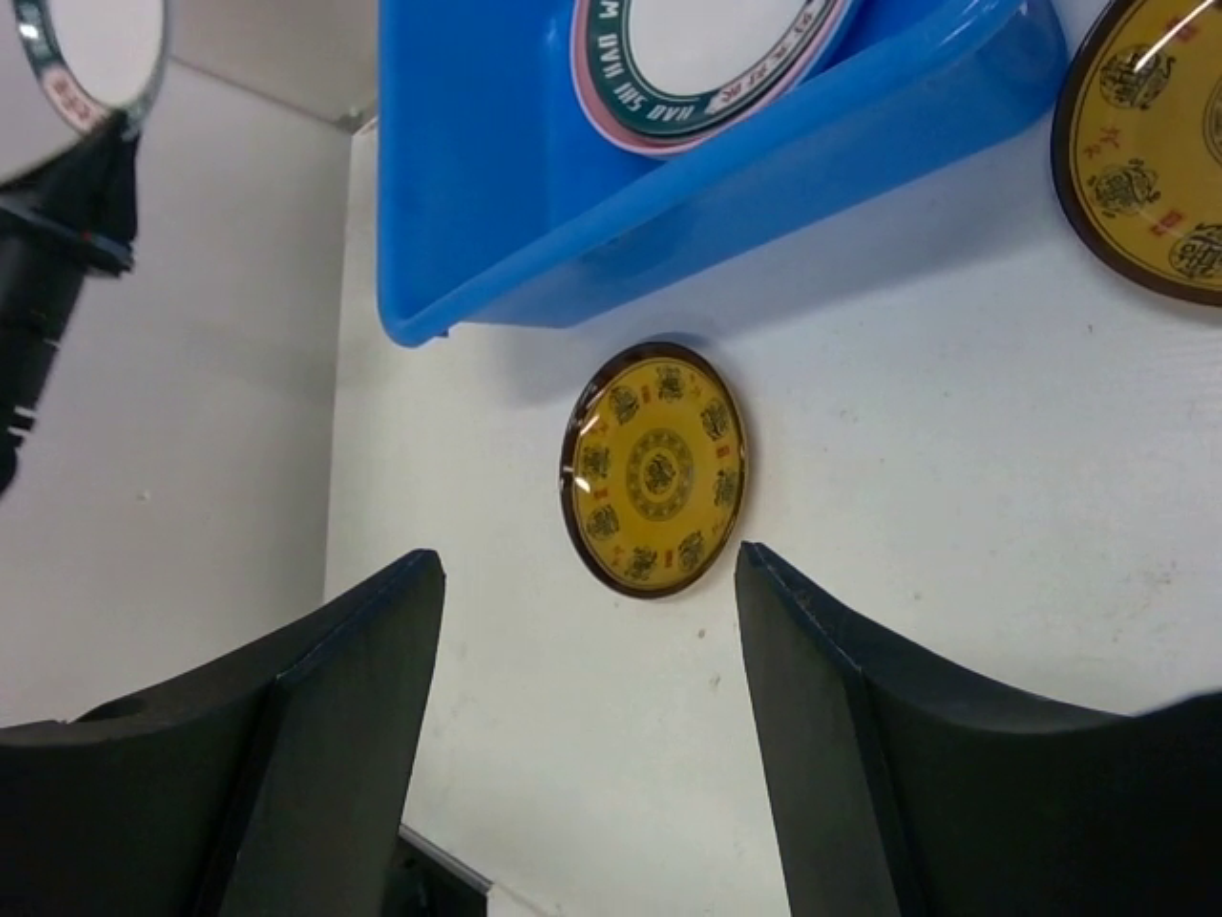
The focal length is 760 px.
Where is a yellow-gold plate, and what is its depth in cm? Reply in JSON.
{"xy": [655, 440], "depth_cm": 45.6}
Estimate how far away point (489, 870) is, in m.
0.55
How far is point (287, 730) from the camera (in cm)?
7.9
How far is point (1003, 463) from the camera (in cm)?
31.2
